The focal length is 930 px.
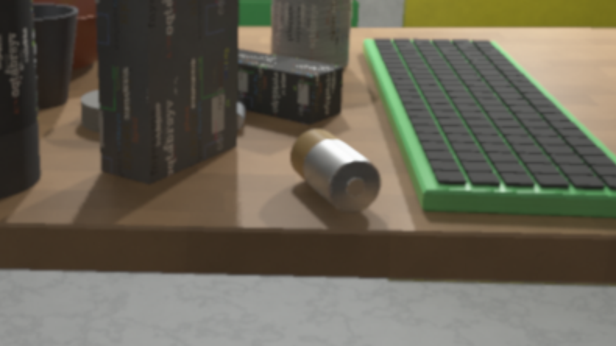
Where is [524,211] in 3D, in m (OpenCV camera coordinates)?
(0.121, 0.021, 0.560)

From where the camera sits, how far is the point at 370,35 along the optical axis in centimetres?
105.4

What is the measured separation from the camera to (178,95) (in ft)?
1.93

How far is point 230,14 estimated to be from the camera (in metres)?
0.62

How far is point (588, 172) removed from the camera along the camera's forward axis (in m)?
0.59

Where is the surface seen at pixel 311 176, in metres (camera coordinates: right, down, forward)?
(0.001, 0.002, 0.564)

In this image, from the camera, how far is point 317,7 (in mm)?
844

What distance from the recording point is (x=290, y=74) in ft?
2.34

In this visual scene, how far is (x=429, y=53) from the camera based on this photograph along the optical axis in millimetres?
888

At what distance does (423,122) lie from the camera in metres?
0.67

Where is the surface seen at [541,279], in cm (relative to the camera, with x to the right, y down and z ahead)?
(12.7, 5.8, 54.7)

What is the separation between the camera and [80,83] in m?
0.82
